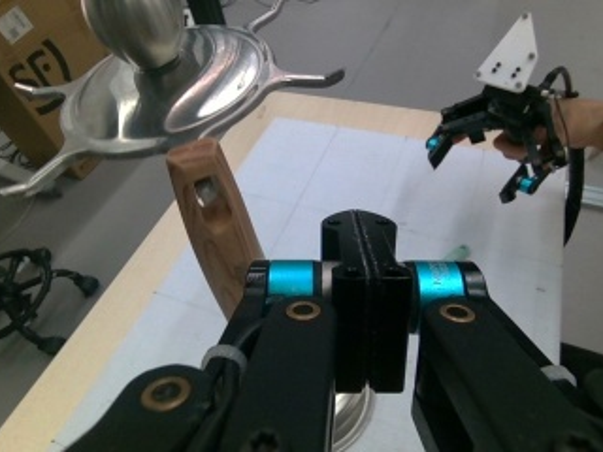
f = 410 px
What's the range from the camera to pixel (590, 226)?
Answer:
Roughly 49.5 inches.
How far is it from pixel (189, 324) over to pixel (488, 200)?
Answer:
Roughly 17.8 inches.
Give the depth of pixel (189, 324) relative to the camera.
Answer:
Roughly 20.9 inches.
From where this photo was taken, how far away is pixel (321, 289)?
Answer:
Roughly 3.5 inches.
Checking: how far is pixel (321, 289) from pixel (590, 226)?
Answer:
Roughly 58.3 inches.
